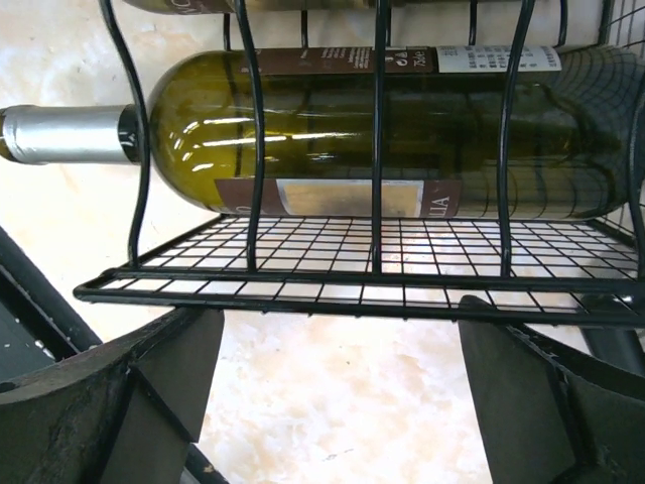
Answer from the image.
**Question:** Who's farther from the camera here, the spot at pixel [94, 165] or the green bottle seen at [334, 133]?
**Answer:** Looking at the spot at pixel [94, 165] and the green bottle seen at [334, 133], the one further back is the spot at pixel [94, 165].

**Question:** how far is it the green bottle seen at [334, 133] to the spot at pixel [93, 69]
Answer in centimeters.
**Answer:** The distance from the green bottle seen at [334, 133] to the spot at pixel [93, 69] is 17.8 cm.

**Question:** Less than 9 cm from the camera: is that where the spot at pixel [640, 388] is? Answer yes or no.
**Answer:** Yes

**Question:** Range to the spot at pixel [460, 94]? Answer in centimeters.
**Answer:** From the lens, the spot at pixel [460, 94] is about 16.2 cm away.

